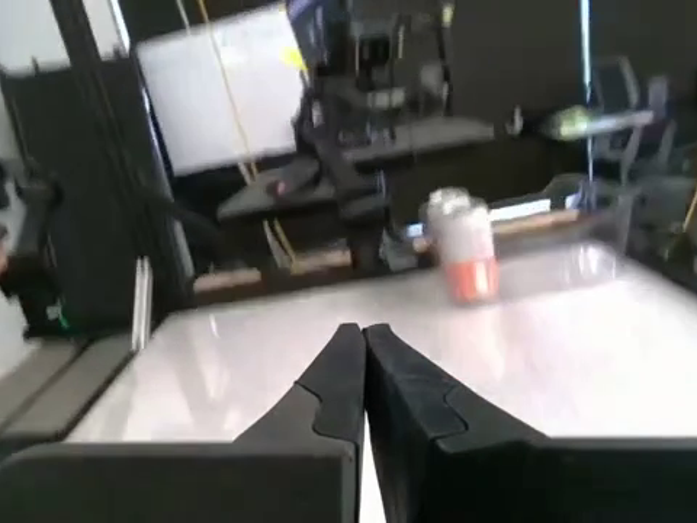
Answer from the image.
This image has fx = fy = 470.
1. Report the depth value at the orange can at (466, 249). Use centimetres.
61.9 centimetres.
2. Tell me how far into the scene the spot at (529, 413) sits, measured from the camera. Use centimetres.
42.3 centimetres.
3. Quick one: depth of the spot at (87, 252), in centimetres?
82.8 centimetres.
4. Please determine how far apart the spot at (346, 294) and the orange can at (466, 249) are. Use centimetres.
21.7 centimetres.
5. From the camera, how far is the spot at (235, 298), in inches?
32.5 inches.
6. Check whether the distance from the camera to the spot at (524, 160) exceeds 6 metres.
No.
